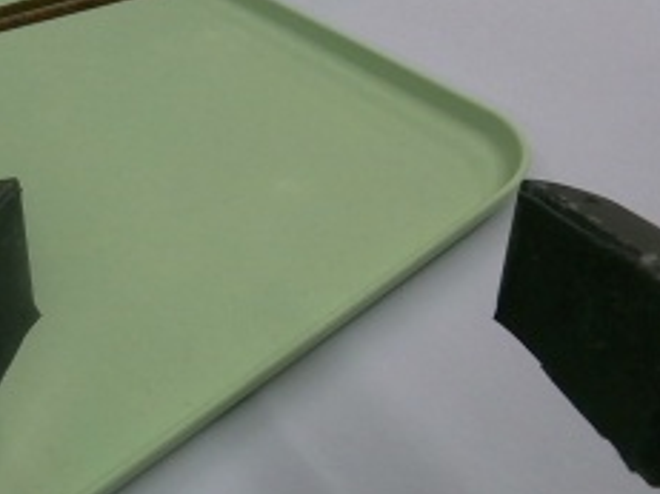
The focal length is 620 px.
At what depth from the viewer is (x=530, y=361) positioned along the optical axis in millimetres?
199

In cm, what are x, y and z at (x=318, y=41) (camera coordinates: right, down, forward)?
(-0.6, -10.4, 31.4)

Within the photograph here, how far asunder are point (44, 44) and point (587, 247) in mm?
335

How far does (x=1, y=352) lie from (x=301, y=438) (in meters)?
0.11

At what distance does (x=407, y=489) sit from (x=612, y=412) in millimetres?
95

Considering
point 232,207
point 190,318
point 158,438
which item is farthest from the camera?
point 232,207

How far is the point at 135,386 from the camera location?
0.19m

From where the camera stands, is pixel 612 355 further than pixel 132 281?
No

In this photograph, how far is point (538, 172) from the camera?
256 mm

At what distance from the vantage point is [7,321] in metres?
0.09

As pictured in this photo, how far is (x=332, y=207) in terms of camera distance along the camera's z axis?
0.24 m

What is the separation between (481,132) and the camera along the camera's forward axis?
0.26 metres

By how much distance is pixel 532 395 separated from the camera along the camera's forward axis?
191 millimetres

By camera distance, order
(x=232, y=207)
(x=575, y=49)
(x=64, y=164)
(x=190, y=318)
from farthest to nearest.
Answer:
(x=575, y=49) > (x=64, y=164) > (x=232, y=207) > (x=190, y=318)

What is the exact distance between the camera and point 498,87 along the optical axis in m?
0.29

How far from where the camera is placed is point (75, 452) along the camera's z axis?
0.18 metres

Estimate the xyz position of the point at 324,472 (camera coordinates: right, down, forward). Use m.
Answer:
(-0.002, 0.063, 0.176)

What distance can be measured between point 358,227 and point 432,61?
0.389 ft

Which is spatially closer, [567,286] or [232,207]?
[567,286]

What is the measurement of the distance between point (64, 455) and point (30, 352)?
0.04m

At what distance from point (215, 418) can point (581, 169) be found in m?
0.17

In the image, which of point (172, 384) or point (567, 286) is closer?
point (567, 286)

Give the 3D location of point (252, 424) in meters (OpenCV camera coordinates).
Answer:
(-0.023, 0.053, 0.185)
